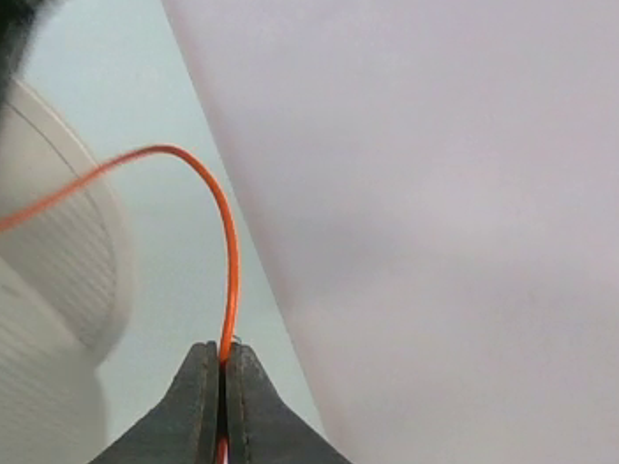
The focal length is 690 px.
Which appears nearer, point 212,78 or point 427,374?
point 427,374

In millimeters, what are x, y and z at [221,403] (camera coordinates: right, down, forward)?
(-14, 28, 109)

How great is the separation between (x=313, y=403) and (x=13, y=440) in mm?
489

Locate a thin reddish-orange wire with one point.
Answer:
(205, 172)

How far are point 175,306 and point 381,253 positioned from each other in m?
0.19

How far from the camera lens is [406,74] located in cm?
61.0

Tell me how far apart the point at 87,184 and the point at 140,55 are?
0.51m

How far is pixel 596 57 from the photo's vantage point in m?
0.53

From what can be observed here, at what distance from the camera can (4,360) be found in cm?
17.0

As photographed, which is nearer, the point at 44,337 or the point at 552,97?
the point at 44,337

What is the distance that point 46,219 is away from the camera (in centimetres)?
22.7

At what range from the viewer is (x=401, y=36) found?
0.61 m

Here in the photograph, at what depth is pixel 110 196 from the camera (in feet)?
0.74

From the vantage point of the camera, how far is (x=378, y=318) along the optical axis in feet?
2.08

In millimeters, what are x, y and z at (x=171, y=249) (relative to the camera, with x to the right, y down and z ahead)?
(-123, 16, 608)

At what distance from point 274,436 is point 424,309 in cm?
52.8

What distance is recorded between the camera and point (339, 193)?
652 mm

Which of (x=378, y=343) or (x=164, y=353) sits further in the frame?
(x=378, y=343)
